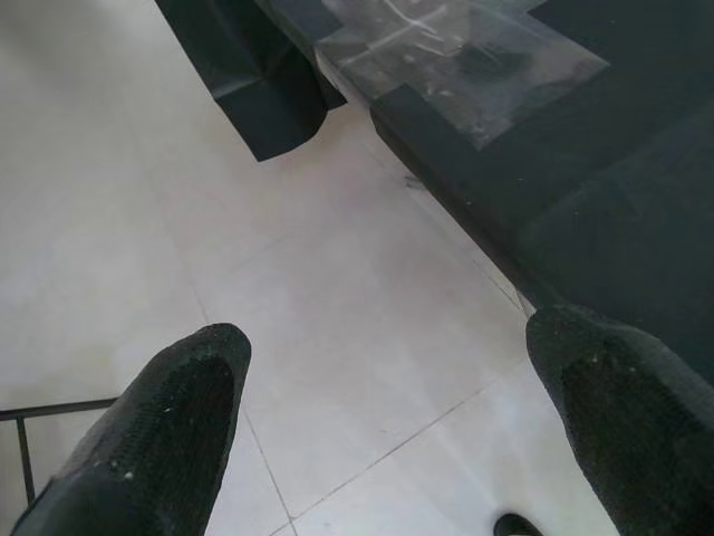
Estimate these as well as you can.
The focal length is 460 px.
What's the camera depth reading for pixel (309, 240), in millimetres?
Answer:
Pixel (309, 240) sits about 977 mm away.
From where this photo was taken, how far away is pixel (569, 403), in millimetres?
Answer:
About 85 mm from the camera.
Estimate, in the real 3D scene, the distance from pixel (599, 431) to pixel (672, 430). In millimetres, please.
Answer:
Roughly 15 mm in a straight line.
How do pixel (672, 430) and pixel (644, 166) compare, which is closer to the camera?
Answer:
pixel (672, 430)
